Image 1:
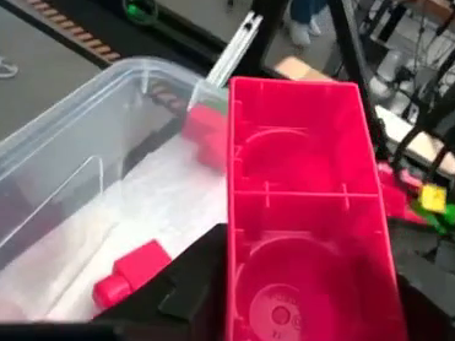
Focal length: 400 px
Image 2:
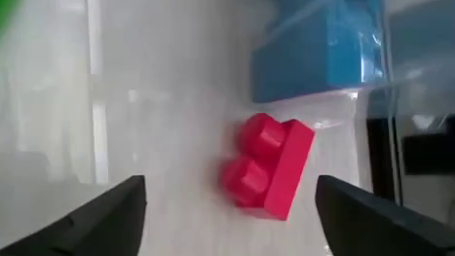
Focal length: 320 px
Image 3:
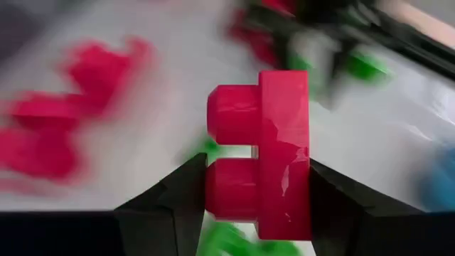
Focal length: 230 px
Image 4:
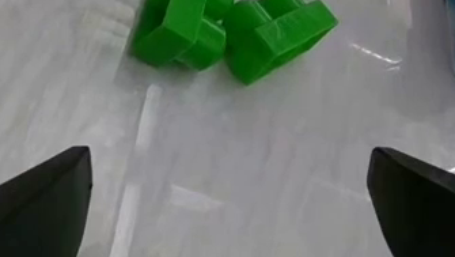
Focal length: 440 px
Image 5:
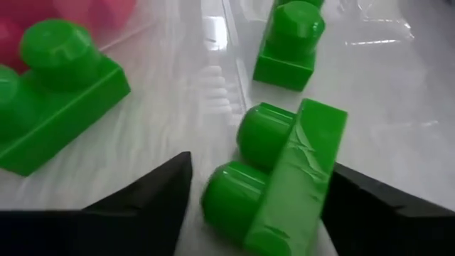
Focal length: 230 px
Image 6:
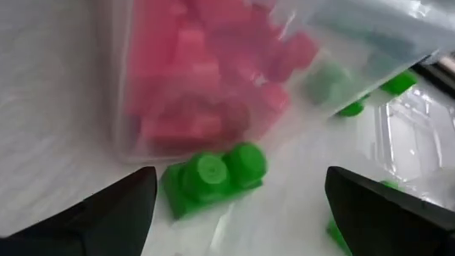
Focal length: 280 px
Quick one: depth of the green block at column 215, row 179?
~6.1 inches
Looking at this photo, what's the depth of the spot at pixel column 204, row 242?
~6.8 inches
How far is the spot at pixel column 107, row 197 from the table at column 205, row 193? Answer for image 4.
~1.9 inches
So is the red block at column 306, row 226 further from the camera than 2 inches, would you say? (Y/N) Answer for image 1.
Y
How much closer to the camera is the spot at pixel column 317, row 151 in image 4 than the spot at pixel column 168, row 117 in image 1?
2.3 inches
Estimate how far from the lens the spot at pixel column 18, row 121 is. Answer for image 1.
~54.1 inches
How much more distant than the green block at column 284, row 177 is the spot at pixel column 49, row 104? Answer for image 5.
~0.9 inches
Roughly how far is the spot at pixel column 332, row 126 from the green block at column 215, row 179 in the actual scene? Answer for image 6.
~7.5 inches
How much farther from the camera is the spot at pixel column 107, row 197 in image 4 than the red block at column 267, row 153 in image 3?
3.8 inches
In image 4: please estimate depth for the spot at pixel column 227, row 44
~9.4 inches
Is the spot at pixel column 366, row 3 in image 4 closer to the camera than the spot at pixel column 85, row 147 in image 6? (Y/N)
N
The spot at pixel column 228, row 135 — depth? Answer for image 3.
~3.8 inches
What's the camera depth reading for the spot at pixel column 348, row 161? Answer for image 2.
~11.0 inches
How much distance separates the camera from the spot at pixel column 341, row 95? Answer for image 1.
~3.8 inches
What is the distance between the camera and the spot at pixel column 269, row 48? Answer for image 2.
~8.2 inches
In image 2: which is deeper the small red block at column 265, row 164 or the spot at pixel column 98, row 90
the small red block at column 265, row 164
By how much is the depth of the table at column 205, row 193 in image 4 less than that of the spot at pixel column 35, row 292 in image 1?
3.1 inches
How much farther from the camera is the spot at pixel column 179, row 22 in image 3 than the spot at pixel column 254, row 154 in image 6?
7.8 inches
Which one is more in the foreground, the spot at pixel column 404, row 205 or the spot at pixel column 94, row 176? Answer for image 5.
the spot at pixel column 404, row 205
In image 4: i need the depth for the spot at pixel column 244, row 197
~8.8 inches
